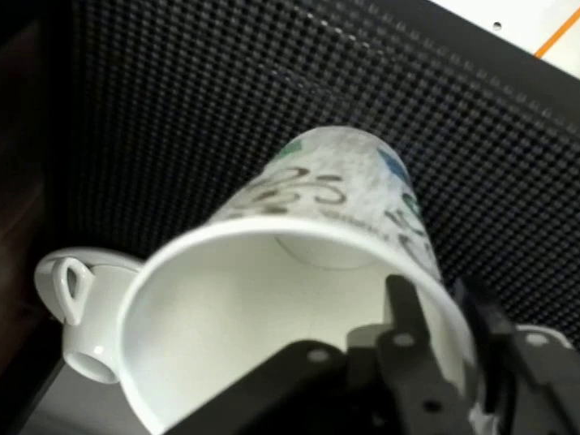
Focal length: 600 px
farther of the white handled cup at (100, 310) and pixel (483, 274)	The white handled cup at (100, 310).
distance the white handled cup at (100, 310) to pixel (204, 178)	11.1 centimeters.
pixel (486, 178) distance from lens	22.6 centimeters.
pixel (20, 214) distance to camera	31.2 centimeters.
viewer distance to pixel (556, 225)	23.2 centimeters.
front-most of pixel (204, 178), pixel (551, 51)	Pixel (204, 178).
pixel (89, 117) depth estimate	26.5 centimeters.
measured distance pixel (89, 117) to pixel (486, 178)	16.9 centimeters.
